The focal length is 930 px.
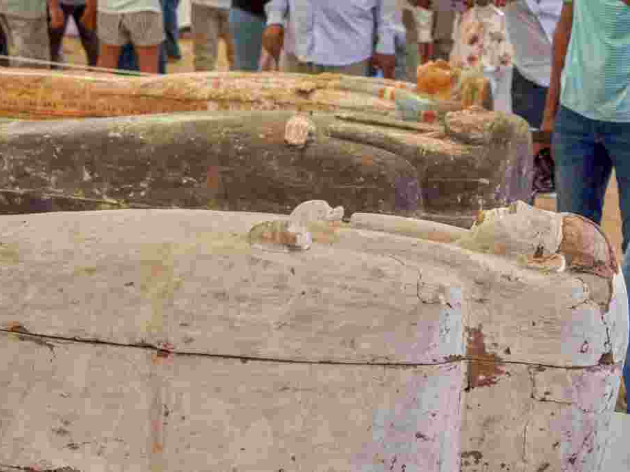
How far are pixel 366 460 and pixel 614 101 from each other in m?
2.08

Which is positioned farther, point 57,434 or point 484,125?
point 484,125

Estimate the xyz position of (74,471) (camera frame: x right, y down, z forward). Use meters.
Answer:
(-0.47, 0.46, 1.83)

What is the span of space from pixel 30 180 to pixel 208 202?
0.59 metres

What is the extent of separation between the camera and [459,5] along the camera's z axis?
519cm

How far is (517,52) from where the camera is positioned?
4888mm

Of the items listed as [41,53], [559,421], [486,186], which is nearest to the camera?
[559,421]

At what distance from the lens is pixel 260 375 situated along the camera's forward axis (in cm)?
174

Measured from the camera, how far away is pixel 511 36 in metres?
4.97

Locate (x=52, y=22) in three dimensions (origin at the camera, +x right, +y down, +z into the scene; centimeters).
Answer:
(-174, -142, 618)

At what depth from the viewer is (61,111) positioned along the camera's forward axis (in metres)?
4.07

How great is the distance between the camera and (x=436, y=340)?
5.65 ft

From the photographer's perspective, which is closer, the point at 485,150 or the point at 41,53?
the point at 485,150

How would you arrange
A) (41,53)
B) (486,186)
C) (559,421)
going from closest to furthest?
(559,421) → (486,186) → (41,53)

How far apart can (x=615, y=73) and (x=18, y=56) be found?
13.4 ft

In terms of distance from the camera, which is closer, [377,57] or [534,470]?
[534,470]

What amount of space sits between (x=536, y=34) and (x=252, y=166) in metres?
2.37

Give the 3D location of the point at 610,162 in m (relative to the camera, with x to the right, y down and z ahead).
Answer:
(1.15, -0.28, 3.61)

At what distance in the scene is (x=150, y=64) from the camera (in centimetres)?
563

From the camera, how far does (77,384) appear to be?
5.90 feet

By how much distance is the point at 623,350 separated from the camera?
1.86 meters

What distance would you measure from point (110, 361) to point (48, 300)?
6.8 inches

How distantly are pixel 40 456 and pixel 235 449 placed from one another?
0.40m
